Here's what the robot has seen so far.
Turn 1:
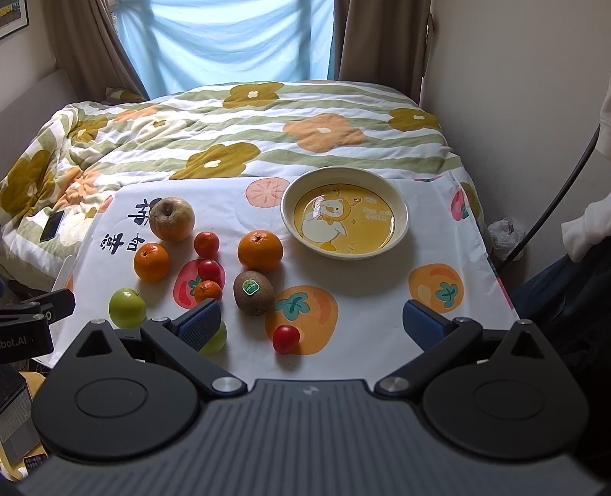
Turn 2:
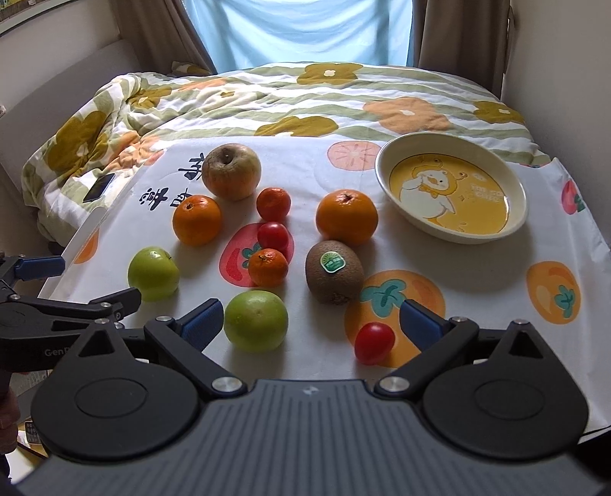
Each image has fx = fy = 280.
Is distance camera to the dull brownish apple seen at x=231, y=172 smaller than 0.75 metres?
Yes.
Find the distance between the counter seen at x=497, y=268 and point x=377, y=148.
They're about 0.240 metres apart.
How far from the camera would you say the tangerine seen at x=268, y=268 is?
It's roughly 0.249 metres from the lens.
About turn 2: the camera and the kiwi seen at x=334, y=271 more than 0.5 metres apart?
No.
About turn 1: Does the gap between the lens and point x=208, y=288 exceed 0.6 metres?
No.
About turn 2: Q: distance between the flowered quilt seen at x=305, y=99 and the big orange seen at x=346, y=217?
Around 0.834 metres.
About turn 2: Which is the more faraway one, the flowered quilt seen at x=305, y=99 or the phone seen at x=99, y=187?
The flowered quilt, I'd say.
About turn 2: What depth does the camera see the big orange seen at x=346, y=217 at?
Depth: 0.261 metres.
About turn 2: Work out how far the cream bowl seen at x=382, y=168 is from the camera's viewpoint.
It's 0.323 metres away.
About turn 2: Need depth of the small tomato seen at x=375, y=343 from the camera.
The camera is 0.200 metres from the small tomato seen at x=375, y=343.
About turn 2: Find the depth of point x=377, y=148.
Maybe 0.401 metres.
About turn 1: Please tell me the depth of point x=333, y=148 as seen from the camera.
Depth: 0.914 metres.
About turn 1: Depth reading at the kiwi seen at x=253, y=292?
Close to 0.330 metres.
